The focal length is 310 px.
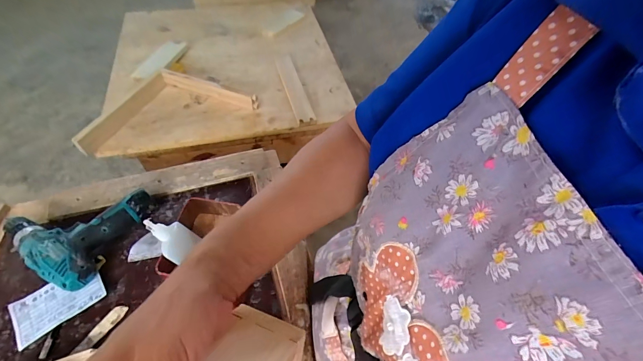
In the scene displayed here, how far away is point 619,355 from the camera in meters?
0.114

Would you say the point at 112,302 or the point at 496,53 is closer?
the point at 496,53

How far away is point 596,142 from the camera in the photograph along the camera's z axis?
0.452ft

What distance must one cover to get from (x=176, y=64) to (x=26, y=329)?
663 millimetres

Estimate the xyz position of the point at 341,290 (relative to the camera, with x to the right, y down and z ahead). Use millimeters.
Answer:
(22, 121, 337)

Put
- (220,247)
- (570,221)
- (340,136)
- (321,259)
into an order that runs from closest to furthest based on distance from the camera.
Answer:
(570,221), (220,247), (340,136), (321,259)

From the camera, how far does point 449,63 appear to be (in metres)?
0.201

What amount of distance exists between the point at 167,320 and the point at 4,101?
2.050 metres

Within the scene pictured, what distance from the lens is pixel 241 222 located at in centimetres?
23.9

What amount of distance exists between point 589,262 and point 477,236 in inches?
2.10

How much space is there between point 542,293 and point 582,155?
6.5 centimetres

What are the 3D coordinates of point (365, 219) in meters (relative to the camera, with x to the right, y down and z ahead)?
(0.036, 0.032, 0.249)

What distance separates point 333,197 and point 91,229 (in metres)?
0.444

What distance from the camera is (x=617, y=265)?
0.122 m

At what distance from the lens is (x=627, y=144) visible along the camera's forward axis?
0.422 feet

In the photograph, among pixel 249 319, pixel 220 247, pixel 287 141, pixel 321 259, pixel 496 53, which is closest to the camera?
pixel 496 53

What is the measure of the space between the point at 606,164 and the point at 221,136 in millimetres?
711

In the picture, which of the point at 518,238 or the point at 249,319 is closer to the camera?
the point at 518,238

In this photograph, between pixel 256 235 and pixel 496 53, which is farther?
pixel 256 235

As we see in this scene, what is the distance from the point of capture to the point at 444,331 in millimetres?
177

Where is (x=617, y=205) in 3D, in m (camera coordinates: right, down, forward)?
(0.120, 0.010, 0.124)

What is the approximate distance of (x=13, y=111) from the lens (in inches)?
59.89

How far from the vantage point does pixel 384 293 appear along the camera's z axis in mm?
225
